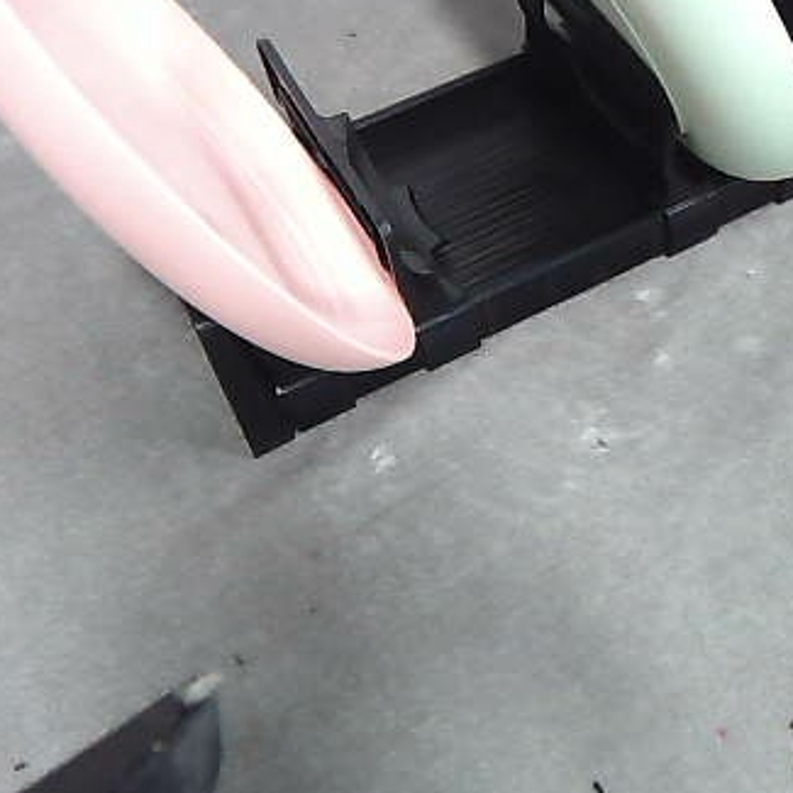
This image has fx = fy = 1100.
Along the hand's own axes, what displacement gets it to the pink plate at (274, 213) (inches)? Left by 3.2 inches, up by 0.5 inches, forward by 10.8 inches.
